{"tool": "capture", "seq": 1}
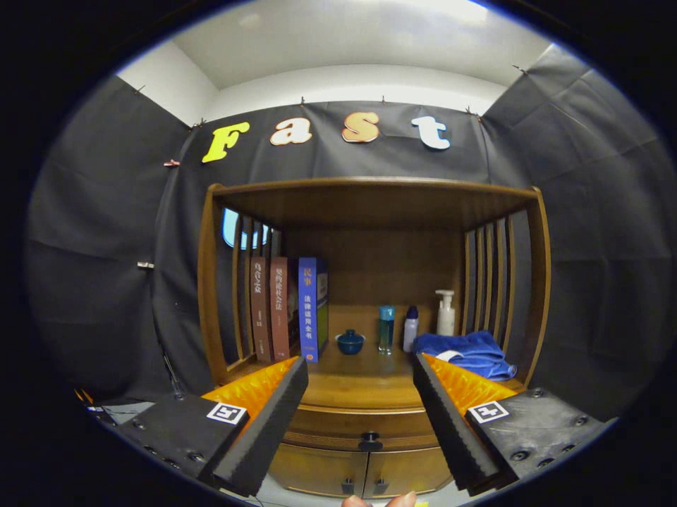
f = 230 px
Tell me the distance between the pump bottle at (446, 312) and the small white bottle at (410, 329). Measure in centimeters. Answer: 9.8
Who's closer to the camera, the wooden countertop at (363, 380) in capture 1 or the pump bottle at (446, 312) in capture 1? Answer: wooden countertop
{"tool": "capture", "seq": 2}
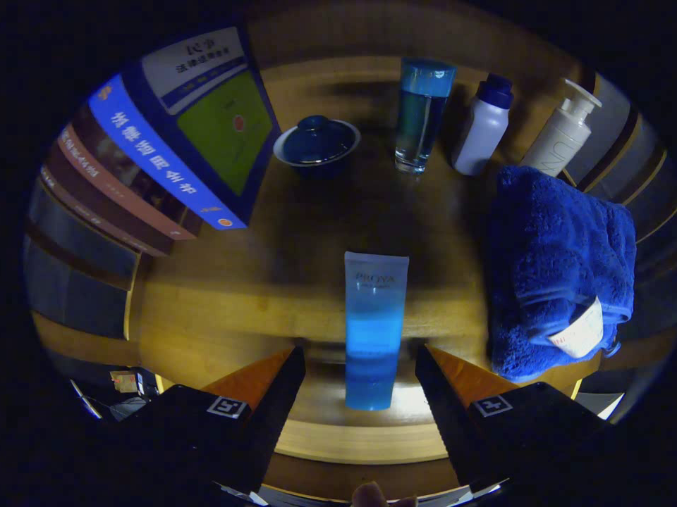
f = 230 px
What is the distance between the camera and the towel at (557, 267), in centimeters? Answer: 8.3
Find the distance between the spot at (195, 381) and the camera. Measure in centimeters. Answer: 15.2
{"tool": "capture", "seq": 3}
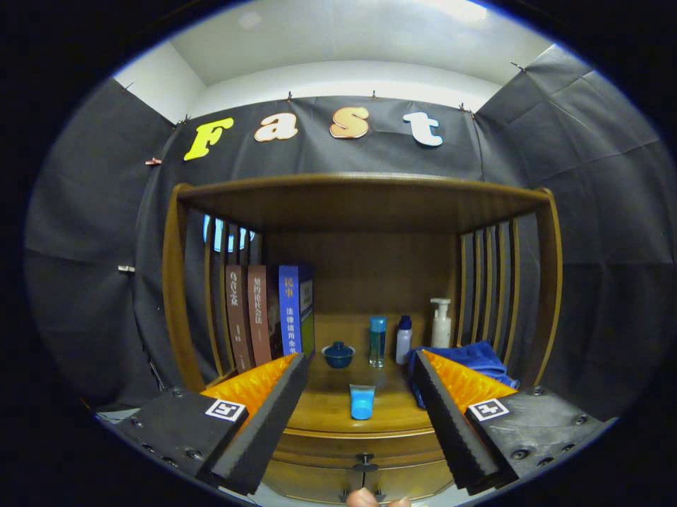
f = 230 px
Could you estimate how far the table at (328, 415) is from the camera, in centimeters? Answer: 27.2
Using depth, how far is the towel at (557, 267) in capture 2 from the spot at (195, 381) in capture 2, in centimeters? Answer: 29.4
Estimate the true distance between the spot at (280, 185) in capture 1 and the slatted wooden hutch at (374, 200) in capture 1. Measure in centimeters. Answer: 15.4
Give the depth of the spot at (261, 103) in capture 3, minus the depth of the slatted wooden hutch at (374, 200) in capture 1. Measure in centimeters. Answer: 67.2
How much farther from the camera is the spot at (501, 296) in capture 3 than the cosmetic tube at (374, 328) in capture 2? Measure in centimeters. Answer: 21.3
